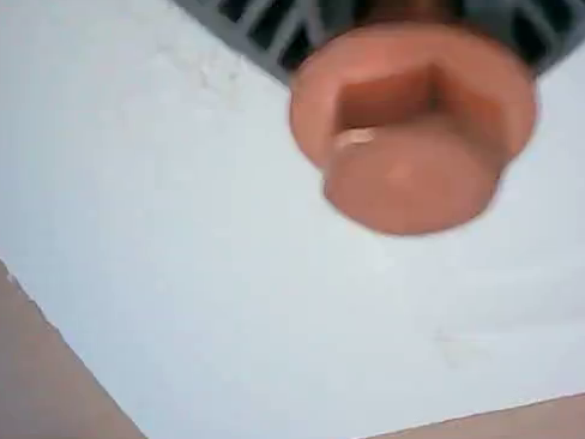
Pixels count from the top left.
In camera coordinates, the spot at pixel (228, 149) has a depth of 18 cm.
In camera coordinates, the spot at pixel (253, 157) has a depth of 19 cm.
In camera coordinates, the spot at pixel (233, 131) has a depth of 18 cm.
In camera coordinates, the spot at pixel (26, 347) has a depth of 22 cm.
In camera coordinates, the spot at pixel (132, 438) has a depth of 23 cm.
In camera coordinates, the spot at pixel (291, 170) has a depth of 19 cm.
